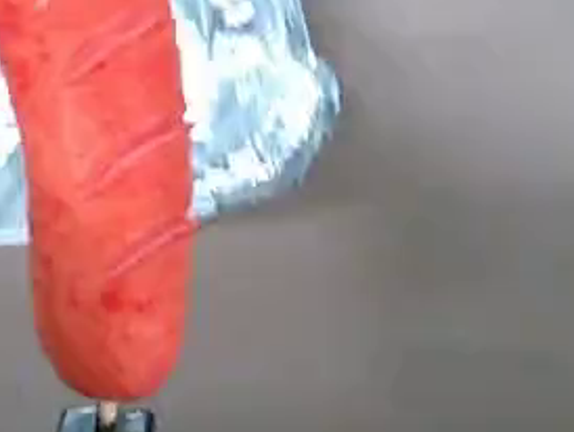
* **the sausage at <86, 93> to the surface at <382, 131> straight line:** 16.8 centimetres
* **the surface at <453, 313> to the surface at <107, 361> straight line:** 17.8 centimetres
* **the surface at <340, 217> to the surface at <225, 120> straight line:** 5.7 centimetres
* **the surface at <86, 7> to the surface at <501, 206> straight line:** 19.4 centimetres
